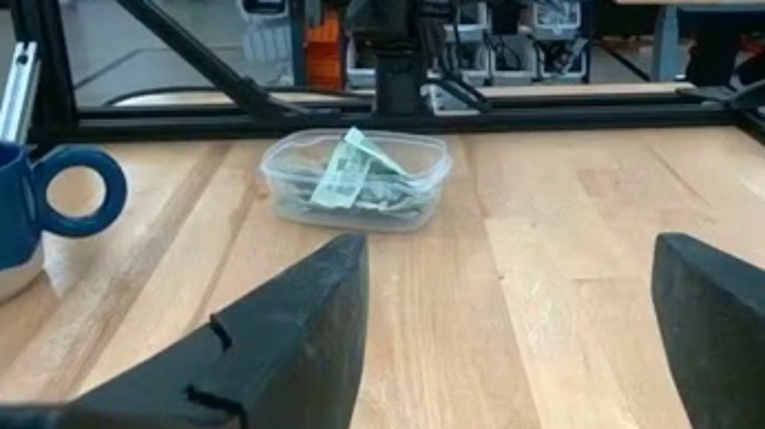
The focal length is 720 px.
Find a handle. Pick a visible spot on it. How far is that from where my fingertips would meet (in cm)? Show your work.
Where the fingertips would meet: pixel (508, 261), depth ≈ 10.9 cm
Handle: pixel (69, 158), depth ≈ 48.7 cm
Ahead = object depth − fingertip depth = 48.7 − 10.9 = 37.8 cm
Right of the fingertips ≈ -26.3 cm
Down from the fingertips ≈ -0.6 cm
Total distance = √(ahead² + right² + down²) = √(37.8² + (-26.3)² + (-0.6)²) = 46.1 cm
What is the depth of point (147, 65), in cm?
368.9
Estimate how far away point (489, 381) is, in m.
0.376
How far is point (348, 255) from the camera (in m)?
0.095
